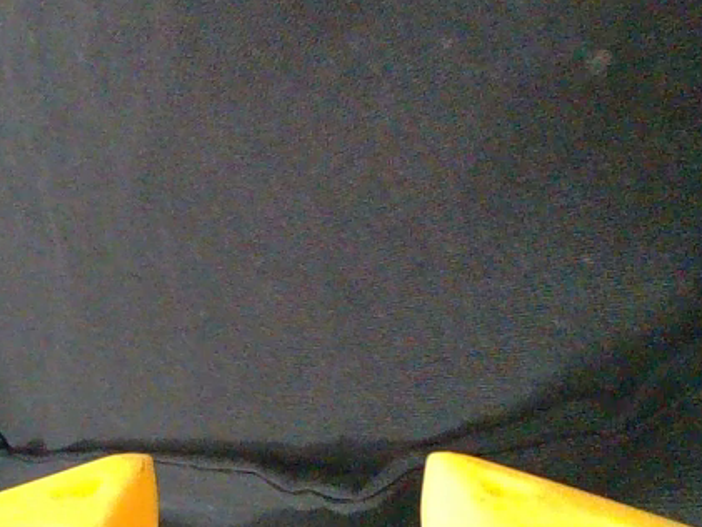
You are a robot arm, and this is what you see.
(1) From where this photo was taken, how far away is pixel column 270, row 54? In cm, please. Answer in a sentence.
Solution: The z-distance from the camera to pixel column 270, row 54 is 14 cm.
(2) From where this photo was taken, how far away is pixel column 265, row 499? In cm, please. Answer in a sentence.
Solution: The z-distance from the camera to pixel column 265, row 499 is 21 cm.
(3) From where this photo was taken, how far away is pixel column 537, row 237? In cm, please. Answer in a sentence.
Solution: The z-distance from the camera to pixel column 537, row 237 is 13 cm.
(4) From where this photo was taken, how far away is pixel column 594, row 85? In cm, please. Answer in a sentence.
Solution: The z-distance from the camera to pixel column 594, row 85 is 11 cm.
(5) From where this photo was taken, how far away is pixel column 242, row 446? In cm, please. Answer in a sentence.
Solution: The z-distance from the camera to pixel column 242, row 446 is 21 cm.
